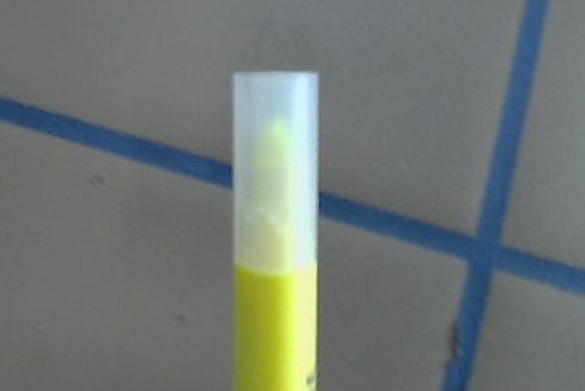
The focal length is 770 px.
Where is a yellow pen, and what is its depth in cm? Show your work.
Location: (275, 103)
Edge pixels: (235, 304), (315, 304)
Span in the image = 315 - 235 = 80 px
Actual span ≈ 1.3 cm
Depth = focal length × actual span / span in the image = 770 × 1.3 / 80 = 12.5 cm
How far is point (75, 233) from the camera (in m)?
0.315
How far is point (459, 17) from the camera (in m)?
0.334
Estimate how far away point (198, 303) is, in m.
0.308
